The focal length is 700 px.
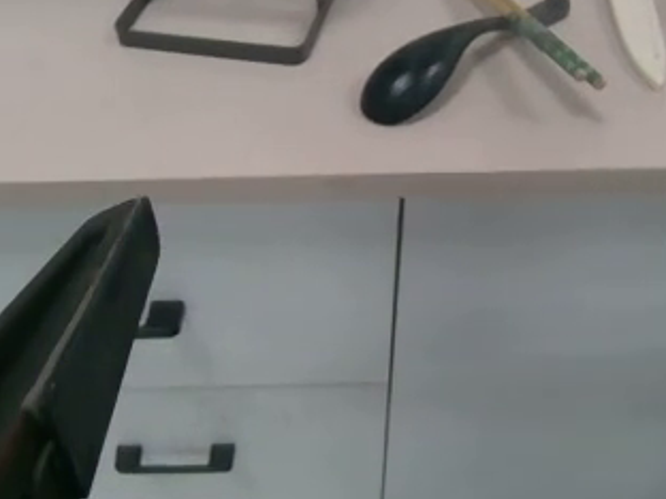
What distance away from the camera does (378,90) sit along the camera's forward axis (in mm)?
362

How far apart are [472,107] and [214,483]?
1.606 feet

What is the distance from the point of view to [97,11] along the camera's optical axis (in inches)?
17.61

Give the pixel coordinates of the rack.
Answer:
(218, 47)

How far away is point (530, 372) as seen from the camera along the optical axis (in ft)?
1.769

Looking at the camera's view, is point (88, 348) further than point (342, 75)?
No

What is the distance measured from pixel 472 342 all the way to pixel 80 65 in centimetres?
31.3

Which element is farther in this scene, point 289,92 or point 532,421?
point 532,421

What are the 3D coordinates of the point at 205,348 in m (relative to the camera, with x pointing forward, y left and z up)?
(0.498, 0.088, -0.070)

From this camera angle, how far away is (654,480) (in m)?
0.753

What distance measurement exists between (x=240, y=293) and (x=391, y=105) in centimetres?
15.8

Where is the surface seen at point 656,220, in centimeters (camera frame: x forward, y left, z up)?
(39.3, -18.6, 1.6)

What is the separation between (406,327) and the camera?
0.480 metres

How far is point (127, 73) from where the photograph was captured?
1.326 feet

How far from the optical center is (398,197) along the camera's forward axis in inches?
14.08

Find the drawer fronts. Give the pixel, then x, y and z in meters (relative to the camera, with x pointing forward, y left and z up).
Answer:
(173,461), at (0.637, 0.142, -0.191)

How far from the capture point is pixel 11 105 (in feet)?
1.275

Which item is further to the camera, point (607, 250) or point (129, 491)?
point (129, 491)

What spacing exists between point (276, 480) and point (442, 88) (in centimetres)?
47.2
